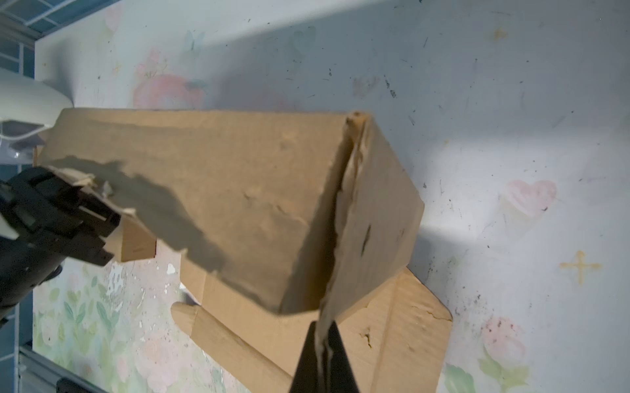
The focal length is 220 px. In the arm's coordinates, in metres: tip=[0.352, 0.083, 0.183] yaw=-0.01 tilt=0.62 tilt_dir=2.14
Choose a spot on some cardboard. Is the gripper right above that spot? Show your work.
Cardboard: pixel (397, 332)
Going straight down, the gripper lands at: (373, 258)
Error right in the picture ≈ 0.026 m
Error up in the picture ≈ -0.060 m
Picture right, in the arm's axes = (cos(yaw), sin(yaw)) = (cos(-0.01), sin(-0.01)) = (1.000, -0.010)
Picture up, in the arm's axes = (-sin(yaw), cos(yaw)) = (0.010, 1.000)
Move = error right × picture right + error up × picture up = 0.026 × (1.000, -0.010) + (-0.060) × (0.010, 1.000) = (0.025, -0.060) m
Goal = tip + move = (0.352, 0.083) + (0.025, -0.060) = (0.377, 0.023) m
Distance to move = √(0.025² + (-0.060)²) = 0.065 m
Lined up (within 0.02 m)? 0.065 ≥ 0.02, so no
